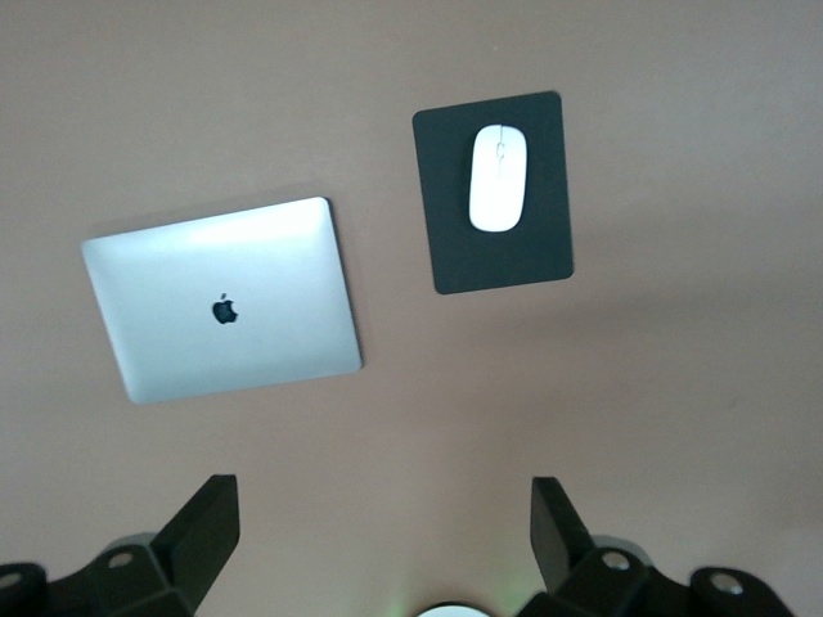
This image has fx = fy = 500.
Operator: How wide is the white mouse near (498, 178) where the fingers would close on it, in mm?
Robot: 60 millimeters
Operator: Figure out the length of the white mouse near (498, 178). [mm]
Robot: 115 millimeters
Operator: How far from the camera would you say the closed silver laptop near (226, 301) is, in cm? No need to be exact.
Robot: 60 centimeters
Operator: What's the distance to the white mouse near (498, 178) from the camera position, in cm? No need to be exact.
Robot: 54 centimeters
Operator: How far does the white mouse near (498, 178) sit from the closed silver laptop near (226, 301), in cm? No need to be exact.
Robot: 35 centimeters
